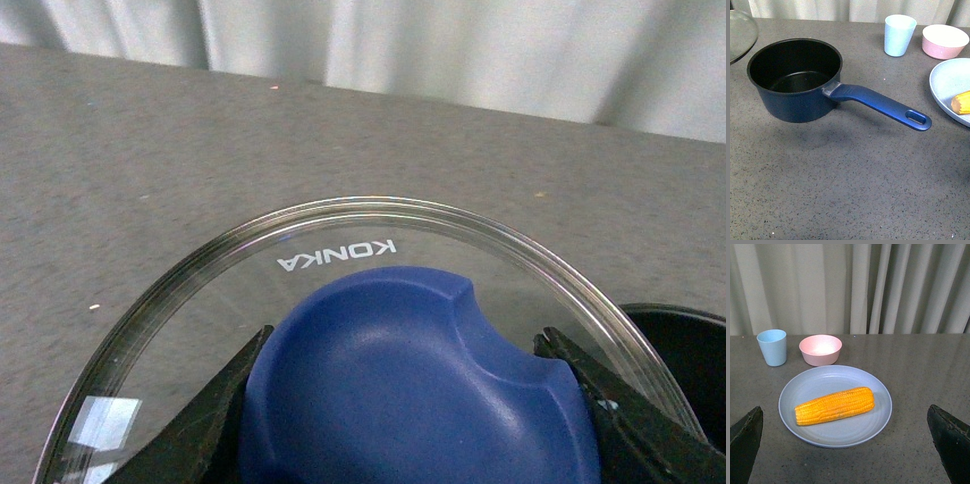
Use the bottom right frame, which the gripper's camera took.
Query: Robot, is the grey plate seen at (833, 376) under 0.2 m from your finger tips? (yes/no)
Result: no
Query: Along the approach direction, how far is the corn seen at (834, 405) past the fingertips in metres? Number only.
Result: 0.203
